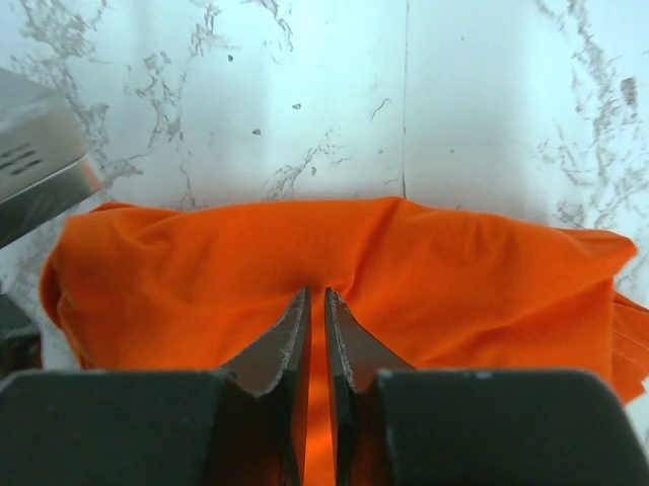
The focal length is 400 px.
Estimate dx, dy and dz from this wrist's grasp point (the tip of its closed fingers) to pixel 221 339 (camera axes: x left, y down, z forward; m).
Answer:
(0.040, 0.019, 0.014)

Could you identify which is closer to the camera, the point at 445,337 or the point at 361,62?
the point at 445,337

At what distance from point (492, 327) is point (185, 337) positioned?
0.13 metres

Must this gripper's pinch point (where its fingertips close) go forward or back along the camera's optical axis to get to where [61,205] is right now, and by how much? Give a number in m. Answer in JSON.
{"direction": "back", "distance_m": 0.052}

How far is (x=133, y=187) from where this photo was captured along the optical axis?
0.19 m

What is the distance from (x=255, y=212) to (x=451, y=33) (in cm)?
13.0

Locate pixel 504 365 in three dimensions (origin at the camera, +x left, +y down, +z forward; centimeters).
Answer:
(-7.8, 5.2, 17.0)

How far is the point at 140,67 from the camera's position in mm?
187

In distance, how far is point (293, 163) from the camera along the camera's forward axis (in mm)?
192

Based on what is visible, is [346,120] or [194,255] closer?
[194,255]

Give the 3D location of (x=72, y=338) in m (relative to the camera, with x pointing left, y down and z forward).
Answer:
(0.101, 0.038, 0.159)

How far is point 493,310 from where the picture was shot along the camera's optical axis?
0.543 ft

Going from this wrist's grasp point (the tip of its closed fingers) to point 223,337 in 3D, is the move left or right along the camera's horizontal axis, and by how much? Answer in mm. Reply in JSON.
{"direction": "left", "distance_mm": 39}

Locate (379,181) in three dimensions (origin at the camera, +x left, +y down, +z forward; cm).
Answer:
(-2.8, -3.0, 19.4)

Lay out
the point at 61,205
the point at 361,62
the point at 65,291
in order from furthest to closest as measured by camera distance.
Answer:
1. the point at 361,62
2. the point at 65,291
3. the point at 61,205

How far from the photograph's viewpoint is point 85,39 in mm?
186

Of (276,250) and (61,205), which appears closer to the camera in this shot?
(61,205)

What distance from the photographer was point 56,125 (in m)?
0.09

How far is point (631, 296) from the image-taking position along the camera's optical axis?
0.659 ft

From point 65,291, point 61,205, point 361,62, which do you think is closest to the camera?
point 61,205

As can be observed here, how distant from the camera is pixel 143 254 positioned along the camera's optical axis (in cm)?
15.6

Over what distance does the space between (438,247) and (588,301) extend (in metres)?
0.07

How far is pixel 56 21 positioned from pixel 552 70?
0.24m

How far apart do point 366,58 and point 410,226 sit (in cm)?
8.8

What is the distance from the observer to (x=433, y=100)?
19.2cm

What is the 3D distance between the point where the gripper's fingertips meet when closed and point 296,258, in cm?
2.1

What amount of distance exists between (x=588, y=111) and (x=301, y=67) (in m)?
0.14
